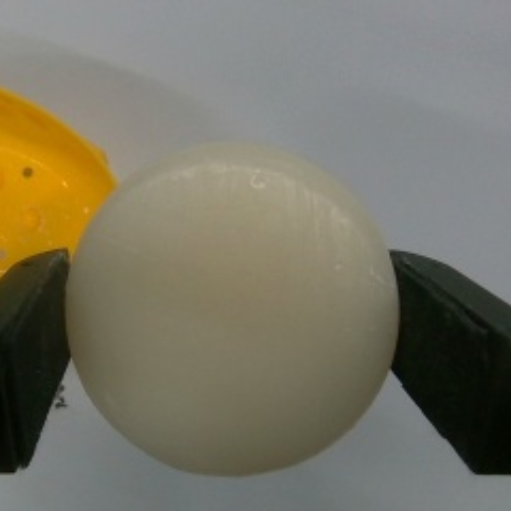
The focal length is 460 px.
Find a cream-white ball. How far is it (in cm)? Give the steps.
Location: (235, 303)
Edge pixels: (67, 309), (397, 309)
Span in the image = 397 - 67 = 330 px
Physical span: about 5.7 cm
Depth = focal length * physical span / span in the image = 460 * 5.7 / 330 = 7.9 cm
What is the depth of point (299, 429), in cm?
7.7
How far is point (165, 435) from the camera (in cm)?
7.8
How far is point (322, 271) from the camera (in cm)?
7.4
